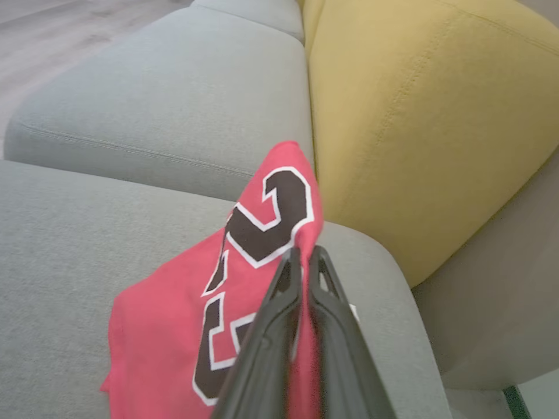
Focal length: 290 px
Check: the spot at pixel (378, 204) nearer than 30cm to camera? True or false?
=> False
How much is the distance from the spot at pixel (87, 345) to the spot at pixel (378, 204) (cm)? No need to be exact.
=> Around 42cm
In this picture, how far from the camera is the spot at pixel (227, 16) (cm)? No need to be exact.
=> Around 141cm
